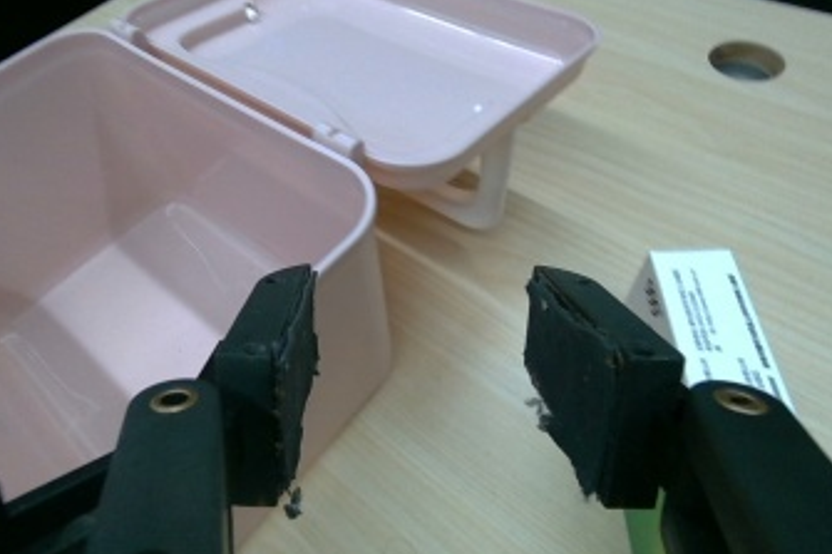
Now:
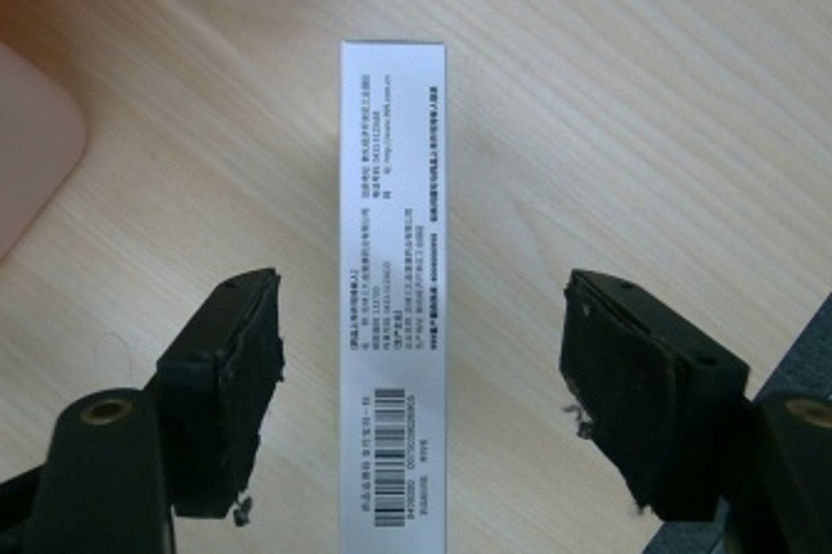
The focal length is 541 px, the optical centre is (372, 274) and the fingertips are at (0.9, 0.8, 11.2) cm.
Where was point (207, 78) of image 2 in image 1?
[477, 320]
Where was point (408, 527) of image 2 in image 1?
out of view
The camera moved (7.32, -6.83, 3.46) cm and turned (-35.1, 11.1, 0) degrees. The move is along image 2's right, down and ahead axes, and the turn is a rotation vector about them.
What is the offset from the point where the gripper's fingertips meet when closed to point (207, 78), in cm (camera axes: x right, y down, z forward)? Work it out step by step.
Same point in image 1: (477, 320)
Lens distortion: small
Corrected for the turn = (477, 320) rotated by (35.1, -11.1, 0) degrees = (375, -40)
Shift in x = 375 − 207 = 168 px
Pixels from centre = 375 − 372 = 3 px
Depth = (focal length × move right − pixels from centre × move ahead) ÷ shift = (541 × 7.32 − 3 × 3.46) ÷ 168 = (3960.12 − 10.38) ÷ 168 = 3949.74 ÷ 168 = 23.5 cm
Right of the camera = (x − centre x) × depth ÷ focal length = (207 − 372) × 23.5 ÷ 541 = -7.2 cm
Down from the camera = (y − centre y) × depth ÷ focal length = (78 − 274) × 23.5 ÷ 541 = -8.5 cm
Offset = (right, down, depth) − fingertips = (-7.2, -8.5, 23.5) − (0.9, 0.8, 11.2) = (-8.1, -9.3, 12.3) cm
Would the fingertips close on that exact spot? no
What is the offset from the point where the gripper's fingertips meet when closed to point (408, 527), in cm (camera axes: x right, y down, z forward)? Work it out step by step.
Same point in image 1: out of view, so can't triangulate
Estimated depth ≈ 14.0 cm
Right of the camera = (x − centre x) × depth ÷ focal length = (408 − 372) × 14.0 ÷ 541 = 0.9 cm
Down from the camera = (y − centre y) × depth ÷ focal length = (527 − 274) × 14.0 ÷ 541 = 6.5 cm
Offset = (right, down, depth) − fingertips = (0.9, 6.5, 14.0) − (0.9, 0.8, 11.2) = (0.0, 5.7, 2.8) cm
Would the fingertips close on that exact spot? no
